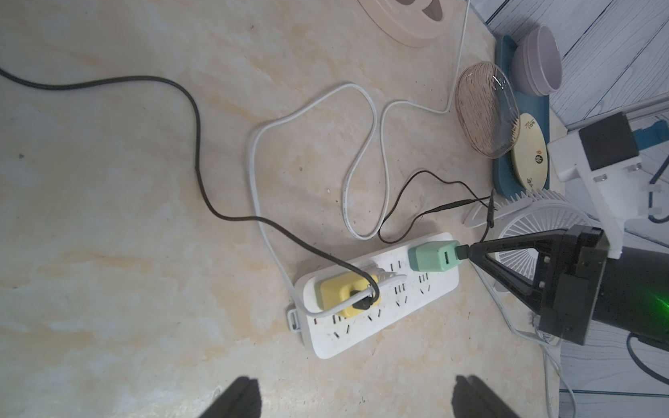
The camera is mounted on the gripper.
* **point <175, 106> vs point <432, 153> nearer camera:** point <175, 106>
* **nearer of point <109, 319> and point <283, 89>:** point <109, 319>
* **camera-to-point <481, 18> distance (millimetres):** 495
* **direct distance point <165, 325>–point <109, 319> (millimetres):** 34
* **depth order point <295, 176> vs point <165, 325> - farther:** point <295, 176>
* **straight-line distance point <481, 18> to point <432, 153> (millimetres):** 296
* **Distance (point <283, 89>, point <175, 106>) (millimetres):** 97
